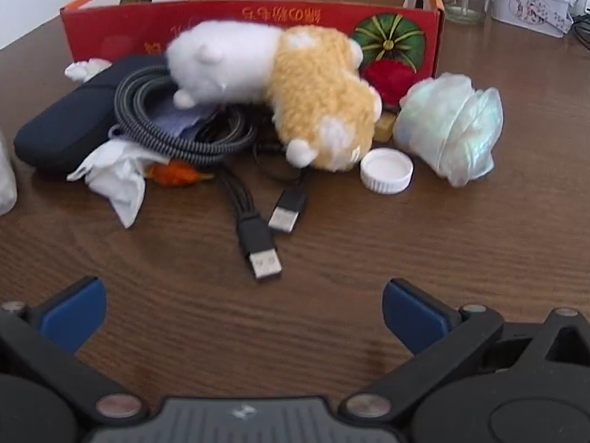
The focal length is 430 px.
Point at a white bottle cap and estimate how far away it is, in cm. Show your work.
Position in the image: (385, 169)
Edge pixels: (360, 164), (411, 177)
Size in pixels = √((411 - 360)² + (177 - 164)²) = 53 px
Physical size ≈ 3.0 cm
Distance from the camera = focal length · physical size / size in pixels = 430 · 3.0 / 53 = 24.3 cm
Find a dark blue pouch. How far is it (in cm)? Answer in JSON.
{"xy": [72, 122], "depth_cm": 25.9}
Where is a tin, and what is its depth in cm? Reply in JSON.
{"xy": [530, 7], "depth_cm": 41.5}
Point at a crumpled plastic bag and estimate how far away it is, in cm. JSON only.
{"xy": [450, 125], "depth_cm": 20.3}
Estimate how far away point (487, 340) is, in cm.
7.2
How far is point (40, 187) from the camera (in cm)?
26.3
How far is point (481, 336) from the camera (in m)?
0.07
